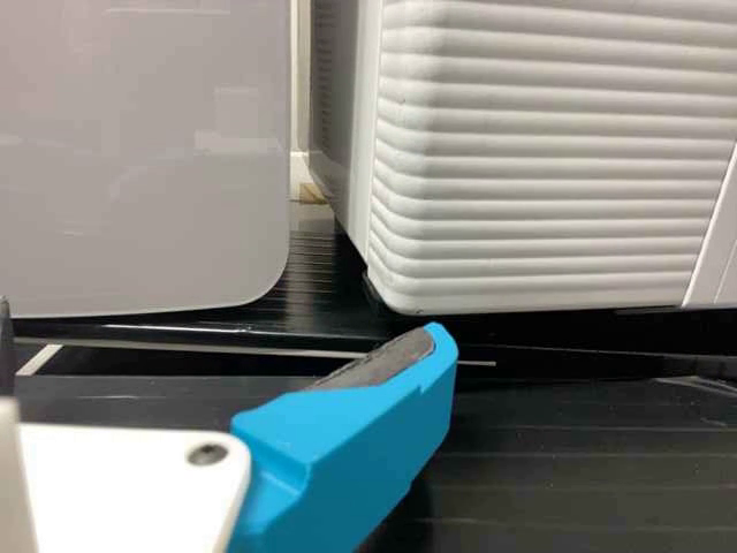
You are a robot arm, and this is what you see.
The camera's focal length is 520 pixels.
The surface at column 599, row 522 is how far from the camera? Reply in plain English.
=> From the lens, the surface at column 599, row 522 is about 7.7 inches away.
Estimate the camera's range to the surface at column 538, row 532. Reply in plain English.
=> The scene depth at the surface at column 538, row 532 is 7.4 inches.
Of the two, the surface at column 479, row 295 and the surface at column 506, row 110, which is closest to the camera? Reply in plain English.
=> Of the surface at column 479, row 295 and the surface at column 506, row 110, nearest the camera position is the surface at column 506, row 110.
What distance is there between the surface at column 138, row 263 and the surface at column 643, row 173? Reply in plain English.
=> The surface at column 138, row 263 and the surface at column 643, row 173 are 9.9 inches apart.
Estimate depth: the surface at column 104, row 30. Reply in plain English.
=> The range from the camera to the surface at column 104, row 30 is 8.8 inches.
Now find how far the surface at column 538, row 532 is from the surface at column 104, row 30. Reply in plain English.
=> The surface at column 104, row 30 and the surface at column 538, row 532 sit about 10.4 inches from each other.
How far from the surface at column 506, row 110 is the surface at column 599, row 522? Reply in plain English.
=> Going straight from the surface at column 599, row 522 to the surface at column 506, row 110 covers 6.5 inches.
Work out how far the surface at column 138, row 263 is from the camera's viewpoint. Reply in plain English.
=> Looking through the camera, the surface at column 138, row 263 is about 10.7 inches away.
